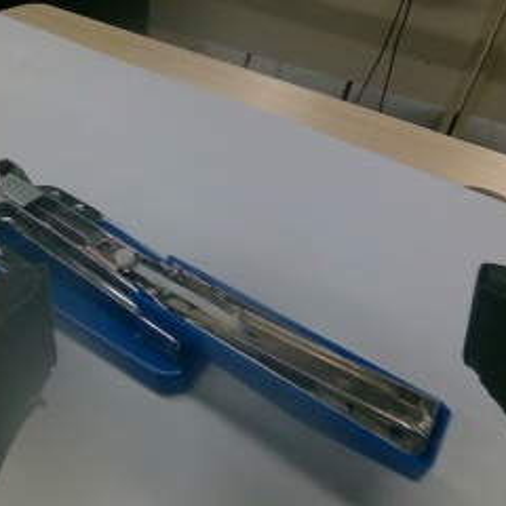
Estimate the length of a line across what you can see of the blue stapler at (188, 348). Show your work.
Real size ~ 4.7 cm
Edge pixels: (163, 393), (224, 285)
Size in pixels = sqrt((224 - 163)**2 + (393 - 285)**2) = 124 px
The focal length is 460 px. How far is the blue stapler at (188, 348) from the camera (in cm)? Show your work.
Depth = focal length * real size / size in pixels = 460 * 4.7 / 124 = 17.4 cm
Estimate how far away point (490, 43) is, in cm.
115.1
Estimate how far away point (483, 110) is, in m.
1.255
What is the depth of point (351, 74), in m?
1.348
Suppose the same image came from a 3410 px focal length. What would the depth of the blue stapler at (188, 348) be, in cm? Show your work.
Depth = focal length * real size / size in pixels = 3410 * 4.7 / 124 = 129.2 cm
